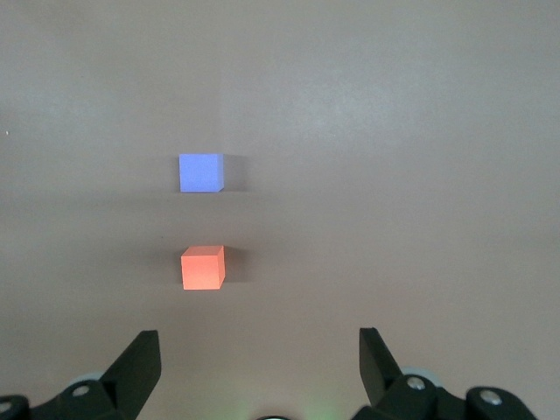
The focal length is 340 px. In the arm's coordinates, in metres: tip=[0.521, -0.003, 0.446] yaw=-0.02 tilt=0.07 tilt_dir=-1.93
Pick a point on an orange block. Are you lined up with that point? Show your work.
Orange block: pixel (203, 267)
Where the gripper would land: (279, 199)
Error right in the picture ≈ -0.127 m
Error up in the picture ≈ -0.104 m
Picture right, in the arm's axes = (cos(yaw), sin(yaw)) = (cos(-0.02), sin(-0.02)) = (1.000, -0.020)
Picture up, in the arm's axes = (-sin(yaw), cos(yaw)) = (0.020, 1.000)
Move = error right × picture right + error up × picture up = -0.127 × (1.000, -0.020) + (-0.104) × (0.020, 1.000) = (-0.129, -0.101) m
Goal = tip + move = (0.521, -0.003) + (-0.129, -0.101) = (0.392, -0.104) m
Length of the move = √((-0.129)² + (-0.101)²) = 0.164 m
Lined up (within 0.02 m)? 0.164 ≥ 0.02, so no
